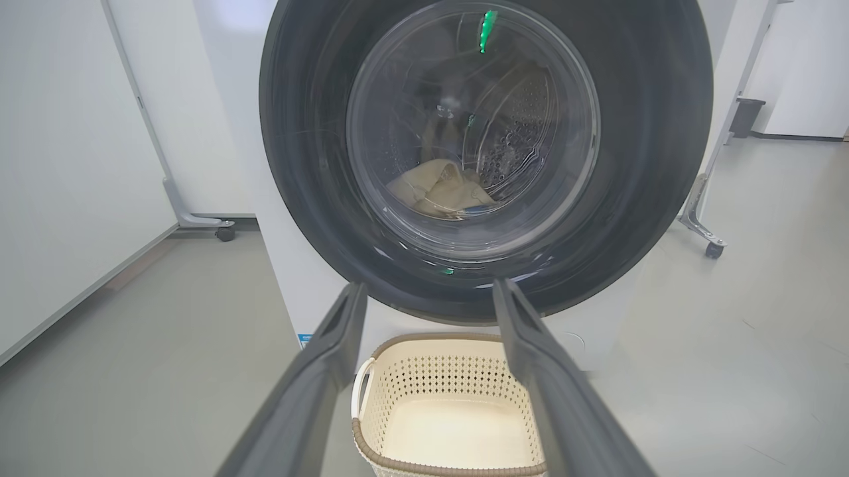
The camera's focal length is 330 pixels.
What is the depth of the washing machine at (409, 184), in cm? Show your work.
Real size ≈ 55.7 cm
Edge pixels: (248, 184), (691, 184)
Size in the image = 691 - 248 = 443 px
Distance from the camera = focal length * real size / size in the image = 330 * 55.7 / 443 = 41.5 cm
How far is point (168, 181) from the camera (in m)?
1.026
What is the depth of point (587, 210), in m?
0.432
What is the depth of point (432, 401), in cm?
60.6
